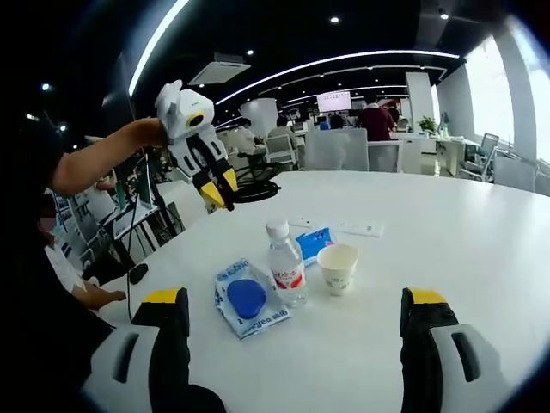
How far is point (x=320, y=297) from me, looking through this camera? Tell me briefly.
=> 33.7 cm, roughly.
Estimate the camera's range to point (x=183, y=165). Tell me briefly.
=> It's roughly 22.1 cm from the lens.
Looking at this photo, what's the depth of point (x=191, y=171)? Tell me briefly.
=> Looks like 22.7 cm.
Range to point (x=277, y=202)? Tell me briefly.
=> Its depth is about 82.4 cm.
Range to point (x=219, y=327)? Tell me briefly.
=> It's roughly 29.7 cm from the lens.
In terms of distance from the camera, does point (x=229, y=180) exceed point (x=432, y=199)? (Y/N)
=> N
